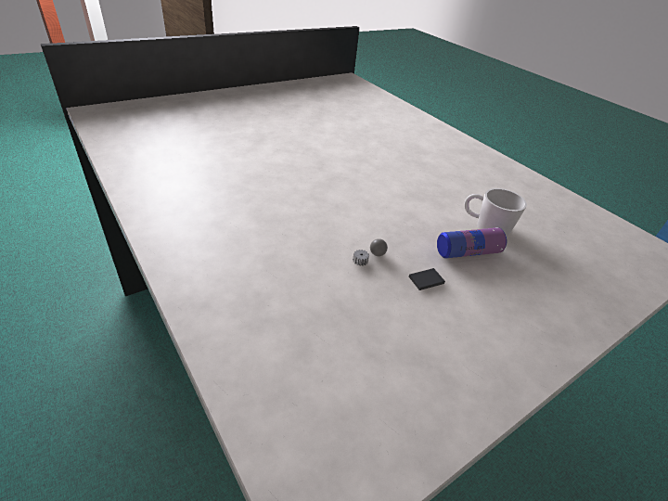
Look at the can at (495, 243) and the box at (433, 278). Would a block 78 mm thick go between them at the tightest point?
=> no
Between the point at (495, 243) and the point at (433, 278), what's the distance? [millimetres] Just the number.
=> 162
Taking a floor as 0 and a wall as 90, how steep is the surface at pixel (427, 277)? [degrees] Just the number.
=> 0
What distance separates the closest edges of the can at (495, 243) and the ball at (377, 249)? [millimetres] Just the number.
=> 110
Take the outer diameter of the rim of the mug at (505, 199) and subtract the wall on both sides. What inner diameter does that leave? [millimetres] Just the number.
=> 80
